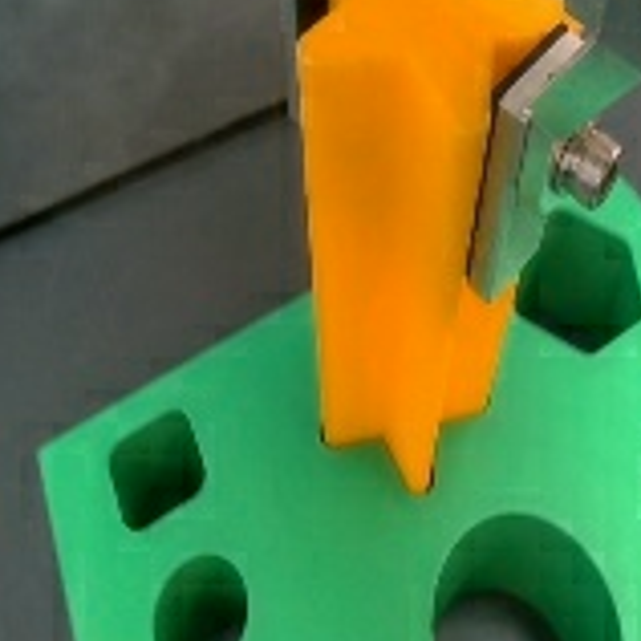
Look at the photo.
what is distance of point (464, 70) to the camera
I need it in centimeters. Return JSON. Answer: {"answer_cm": 11.4}
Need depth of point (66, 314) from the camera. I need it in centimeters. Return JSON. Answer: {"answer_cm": 30.3}
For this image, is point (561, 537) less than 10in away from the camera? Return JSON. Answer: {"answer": true}
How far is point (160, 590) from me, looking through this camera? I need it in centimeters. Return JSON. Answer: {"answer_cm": 19.0}
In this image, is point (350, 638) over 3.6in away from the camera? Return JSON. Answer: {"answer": true}
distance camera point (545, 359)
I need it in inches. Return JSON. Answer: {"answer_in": 8.5}
